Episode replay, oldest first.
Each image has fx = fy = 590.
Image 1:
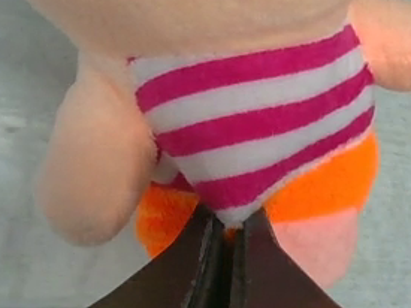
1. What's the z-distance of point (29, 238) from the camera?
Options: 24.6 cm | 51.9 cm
24.6 cm
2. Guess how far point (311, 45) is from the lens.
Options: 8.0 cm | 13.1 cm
13.1 cm
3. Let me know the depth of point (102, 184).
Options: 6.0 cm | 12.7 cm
12.7 cm
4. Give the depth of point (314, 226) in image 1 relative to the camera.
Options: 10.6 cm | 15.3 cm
15.3 cm
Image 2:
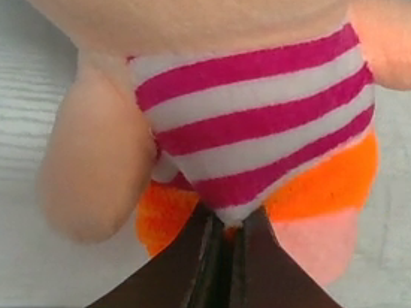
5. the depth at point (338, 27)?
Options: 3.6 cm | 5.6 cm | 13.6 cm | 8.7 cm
13.6 cm
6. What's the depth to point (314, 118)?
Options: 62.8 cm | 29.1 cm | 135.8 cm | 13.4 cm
13.4 cm
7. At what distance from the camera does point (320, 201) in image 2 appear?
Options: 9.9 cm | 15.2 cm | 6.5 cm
15.2 cm
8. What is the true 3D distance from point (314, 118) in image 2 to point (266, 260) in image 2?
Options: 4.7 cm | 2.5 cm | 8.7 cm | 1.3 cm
4.7 cm
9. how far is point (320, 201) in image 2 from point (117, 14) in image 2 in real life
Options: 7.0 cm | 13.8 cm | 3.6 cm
7.0 cm
